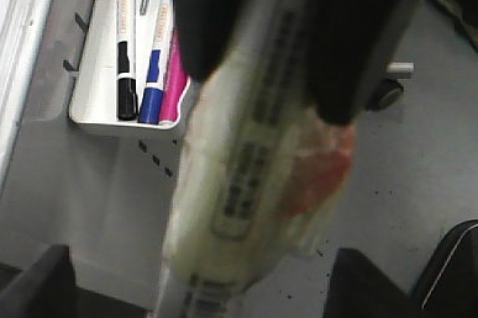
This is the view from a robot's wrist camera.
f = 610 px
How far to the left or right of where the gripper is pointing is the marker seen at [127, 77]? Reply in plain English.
Around 0.050 m to the left.
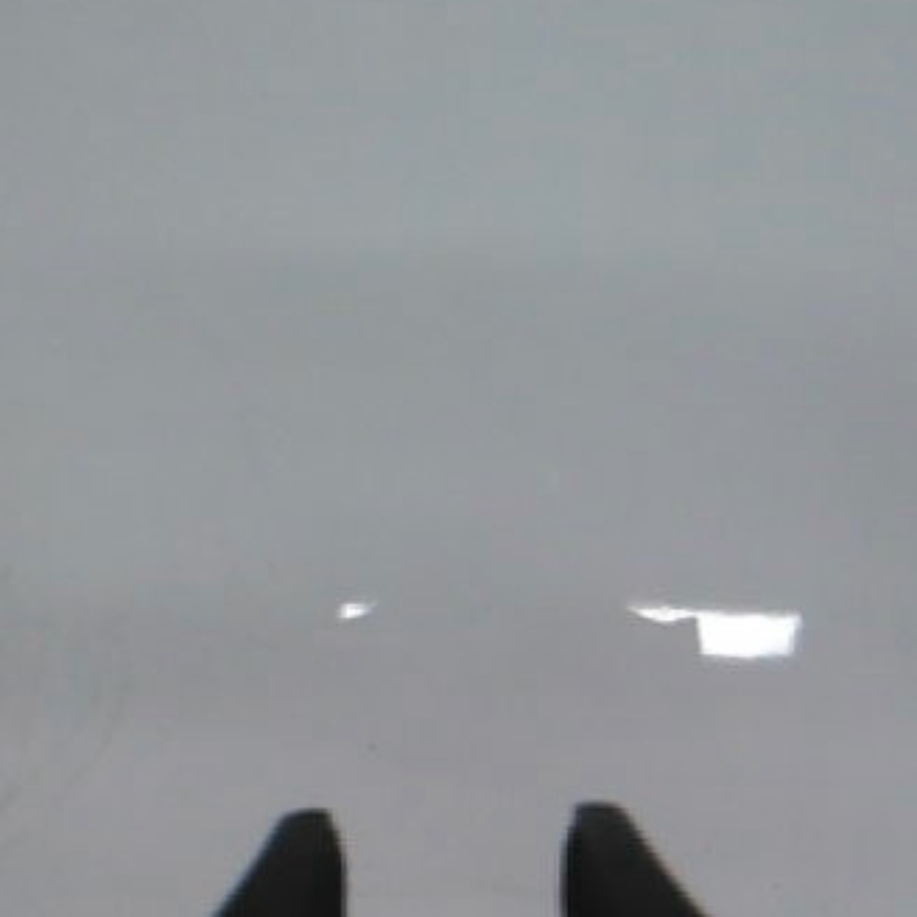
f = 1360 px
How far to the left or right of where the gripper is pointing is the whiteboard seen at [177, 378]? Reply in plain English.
Around 0.060 m to the left.
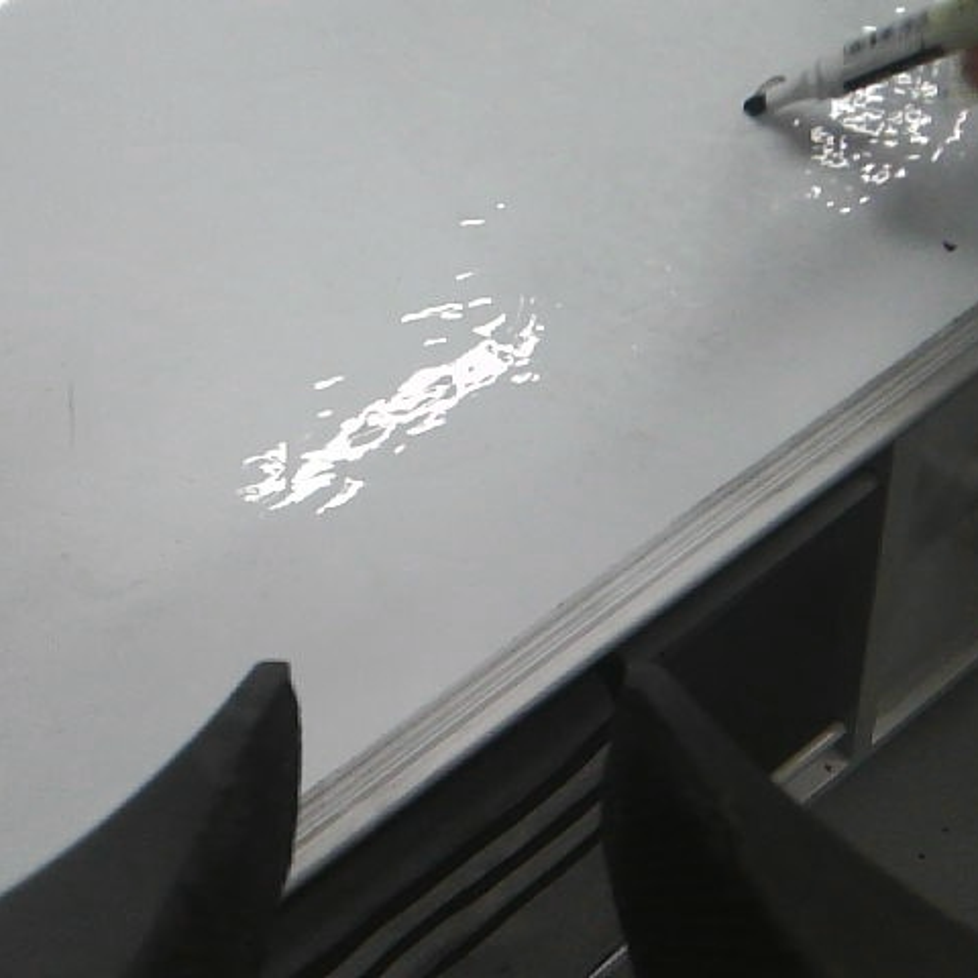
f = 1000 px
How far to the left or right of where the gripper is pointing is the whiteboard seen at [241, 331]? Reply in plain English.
Around 0.056 m to the left.
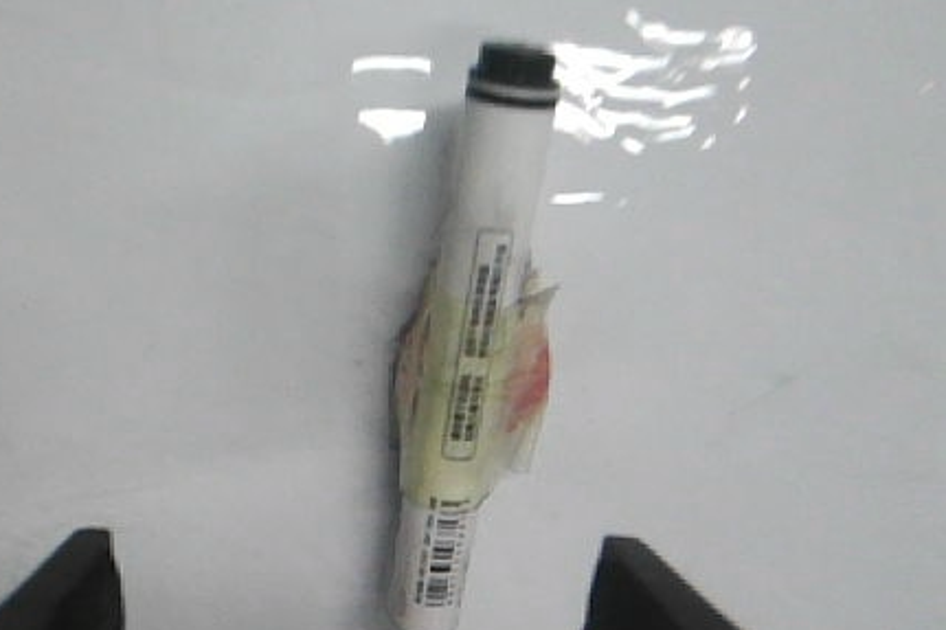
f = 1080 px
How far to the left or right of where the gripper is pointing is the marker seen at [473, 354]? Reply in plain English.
Around 0.022 m to the right.
